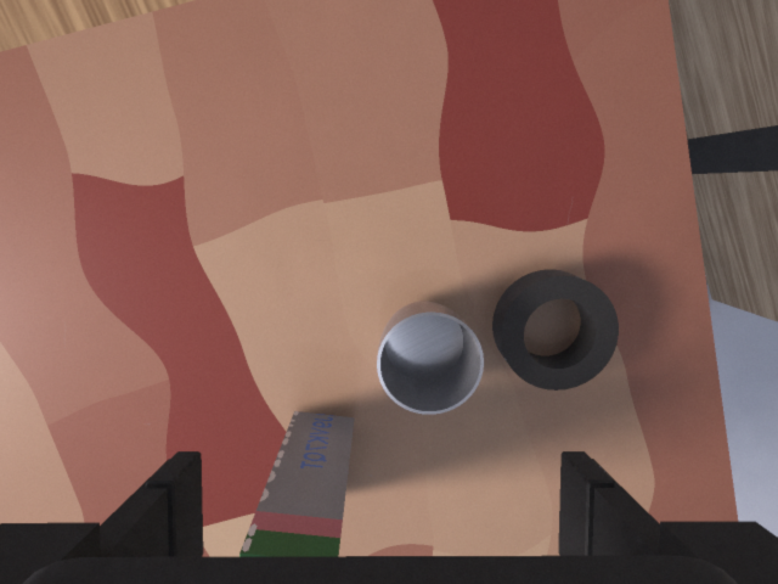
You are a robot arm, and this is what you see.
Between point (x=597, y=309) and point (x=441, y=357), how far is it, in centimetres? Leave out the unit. 7
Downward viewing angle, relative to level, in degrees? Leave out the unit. 79
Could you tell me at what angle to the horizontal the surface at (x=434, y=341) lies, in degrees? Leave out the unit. 0
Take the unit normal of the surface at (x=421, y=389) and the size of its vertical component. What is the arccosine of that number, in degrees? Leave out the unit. 84
